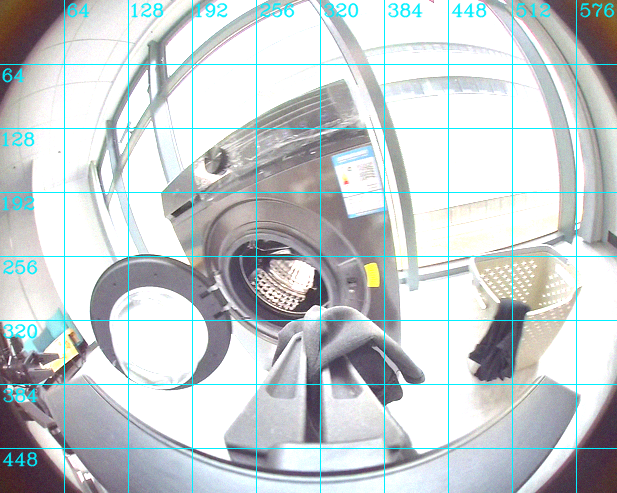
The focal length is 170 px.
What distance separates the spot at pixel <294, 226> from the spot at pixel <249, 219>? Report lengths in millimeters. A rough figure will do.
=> 104 mm
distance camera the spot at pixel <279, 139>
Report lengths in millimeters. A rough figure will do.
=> 254 mm
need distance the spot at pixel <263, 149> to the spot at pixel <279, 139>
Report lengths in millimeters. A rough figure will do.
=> 35 mm
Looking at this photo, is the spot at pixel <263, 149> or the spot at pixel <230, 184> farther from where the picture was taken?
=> the spot at pixel <230, 184>
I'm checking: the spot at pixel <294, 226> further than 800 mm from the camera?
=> no
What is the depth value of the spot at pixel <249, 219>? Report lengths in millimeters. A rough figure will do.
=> 350 mm
